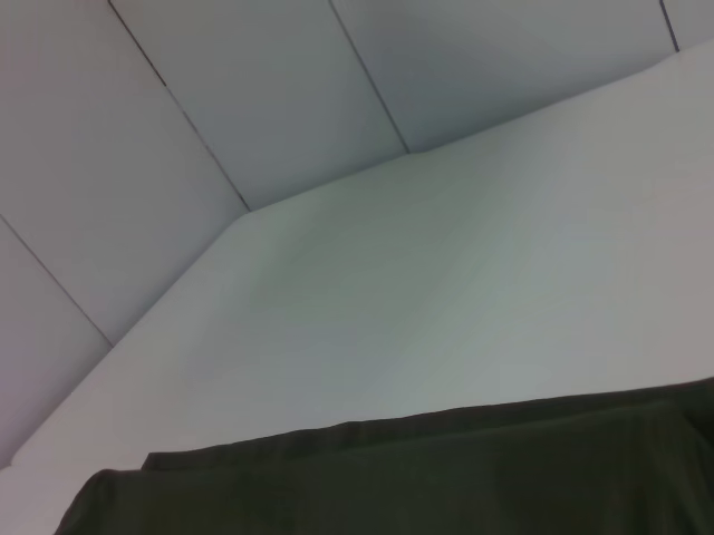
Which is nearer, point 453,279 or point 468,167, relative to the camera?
point 453,279

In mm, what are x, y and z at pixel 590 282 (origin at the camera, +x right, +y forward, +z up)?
(178, 532, -10)

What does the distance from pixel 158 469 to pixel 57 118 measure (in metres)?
0.629

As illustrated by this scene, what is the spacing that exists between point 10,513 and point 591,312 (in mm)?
655

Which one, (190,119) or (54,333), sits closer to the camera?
(54,333)

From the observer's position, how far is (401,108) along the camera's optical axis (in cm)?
103.1

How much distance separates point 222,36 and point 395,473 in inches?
32.71

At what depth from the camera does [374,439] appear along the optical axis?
0.510 m

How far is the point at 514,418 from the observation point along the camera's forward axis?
44.9cm

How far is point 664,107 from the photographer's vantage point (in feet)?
2.400

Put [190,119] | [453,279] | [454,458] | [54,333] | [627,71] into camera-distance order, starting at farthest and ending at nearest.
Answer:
[190,119] > [54,333] > [627,71] > [453,279] > [454,458]

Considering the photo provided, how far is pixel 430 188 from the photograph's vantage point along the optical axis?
0.895 metres

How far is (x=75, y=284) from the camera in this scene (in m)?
1.026

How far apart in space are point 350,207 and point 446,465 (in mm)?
608

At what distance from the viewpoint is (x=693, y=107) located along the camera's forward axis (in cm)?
69.6

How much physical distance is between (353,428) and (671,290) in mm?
256

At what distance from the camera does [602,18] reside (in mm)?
839

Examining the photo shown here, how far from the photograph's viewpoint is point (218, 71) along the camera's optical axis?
1.125m

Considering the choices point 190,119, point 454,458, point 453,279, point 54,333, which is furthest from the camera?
point 190,119

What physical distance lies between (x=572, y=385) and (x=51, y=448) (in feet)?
2.199

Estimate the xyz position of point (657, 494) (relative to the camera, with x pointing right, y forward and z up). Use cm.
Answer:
(14.8, 34.4, -11.4)

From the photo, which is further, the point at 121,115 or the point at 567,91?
the point at 121,115

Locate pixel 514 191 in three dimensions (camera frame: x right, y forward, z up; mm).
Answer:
(168, 750, 87)
